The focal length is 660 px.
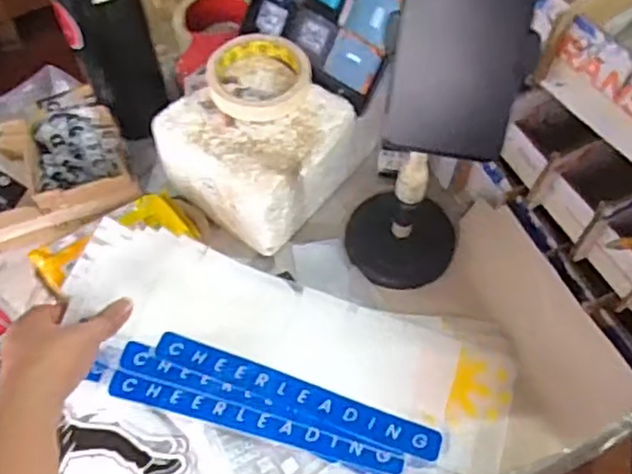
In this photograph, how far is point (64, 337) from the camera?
1.571 feet

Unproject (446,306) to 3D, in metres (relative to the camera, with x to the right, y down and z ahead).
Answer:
(0.126, 0.067, 0.644)

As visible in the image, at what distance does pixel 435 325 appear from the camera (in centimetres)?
60.8

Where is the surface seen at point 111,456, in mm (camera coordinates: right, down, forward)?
(-175, 187, 557)

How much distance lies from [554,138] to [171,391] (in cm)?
42.1

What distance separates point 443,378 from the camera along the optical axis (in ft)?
1.955

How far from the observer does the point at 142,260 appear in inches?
23.62

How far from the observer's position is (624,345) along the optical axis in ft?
1.765

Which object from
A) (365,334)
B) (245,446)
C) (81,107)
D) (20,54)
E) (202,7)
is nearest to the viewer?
(245,446)

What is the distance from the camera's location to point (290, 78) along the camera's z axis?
63.1 centimetres

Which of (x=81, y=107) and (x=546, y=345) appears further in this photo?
(x=81, y=107)

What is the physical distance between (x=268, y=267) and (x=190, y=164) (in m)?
0.131

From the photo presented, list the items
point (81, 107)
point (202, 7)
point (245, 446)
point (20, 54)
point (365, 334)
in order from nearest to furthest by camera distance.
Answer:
point (245, 446) → point (365, 334) → point (81, 107) → point (202, 7) → point (20, 54)

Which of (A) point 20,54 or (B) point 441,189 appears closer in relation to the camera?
(B) point 441,189

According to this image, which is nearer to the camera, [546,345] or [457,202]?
[546,345]

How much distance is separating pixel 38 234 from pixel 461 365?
438 millimetres

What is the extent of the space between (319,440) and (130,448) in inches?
6.39

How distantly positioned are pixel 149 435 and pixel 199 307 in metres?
0.123

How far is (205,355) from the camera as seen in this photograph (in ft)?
1.963

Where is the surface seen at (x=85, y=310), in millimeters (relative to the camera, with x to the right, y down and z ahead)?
(-208, 66, 588)

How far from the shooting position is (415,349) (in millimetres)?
607

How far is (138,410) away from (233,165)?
0.232m

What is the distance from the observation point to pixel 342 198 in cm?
70.1
